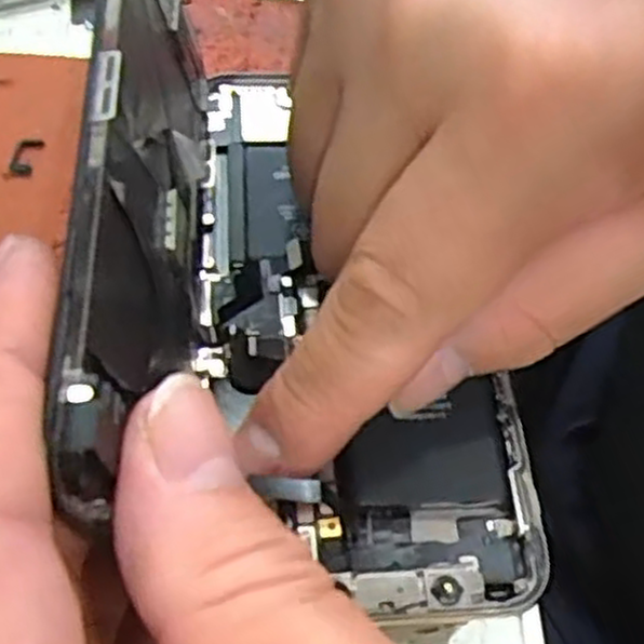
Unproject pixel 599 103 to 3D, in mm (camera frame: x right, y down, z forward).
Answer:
(43, -34, 131)

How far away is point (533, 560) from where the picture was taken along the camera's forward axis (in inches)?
6.65

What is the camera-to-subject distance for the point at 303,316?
0.195 m

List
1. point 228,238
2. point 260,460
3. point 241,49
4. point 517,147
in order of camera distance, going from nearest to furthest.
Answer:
point 517,147
point 260,460
point 228,238
point 241,49

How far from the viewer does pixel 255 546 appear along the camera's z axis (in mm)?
108

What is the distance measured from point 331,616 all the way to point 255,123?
15.3cm

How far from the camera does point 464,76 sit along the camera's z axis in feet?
0.446

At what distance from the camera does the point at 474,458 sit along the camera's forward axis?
0.586ft

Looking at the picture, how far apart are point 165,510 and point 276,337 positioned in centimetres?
8.4

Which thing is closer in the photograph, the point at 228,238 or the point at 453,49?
the point at 453,49

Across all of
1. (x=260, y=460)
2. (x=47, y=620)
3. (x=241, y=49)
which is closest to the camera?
(x=47, y=620)

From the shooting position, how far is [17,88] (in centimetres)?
26.9

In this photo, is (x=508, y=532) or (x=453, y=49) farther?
(x=508, y=532)

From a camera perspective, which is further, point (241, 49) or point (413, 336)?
point (241, 49)

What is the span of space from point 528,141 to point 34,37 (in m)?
0.222

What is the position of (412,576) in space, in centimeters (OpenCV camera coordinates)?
(1.7, 4.9, 16.7)

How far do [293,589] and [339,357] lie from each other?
5.5 cm

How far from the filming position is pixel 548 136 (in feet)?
0.435

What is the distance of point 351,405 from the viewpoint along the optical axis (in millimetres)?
155

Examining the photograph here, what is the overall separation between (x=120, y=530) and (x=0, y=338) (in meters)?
0.029

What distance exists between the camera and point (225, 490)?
0.114m

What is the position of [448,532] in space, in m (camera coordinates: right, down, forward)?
(0.026, 0.042, 0.174)
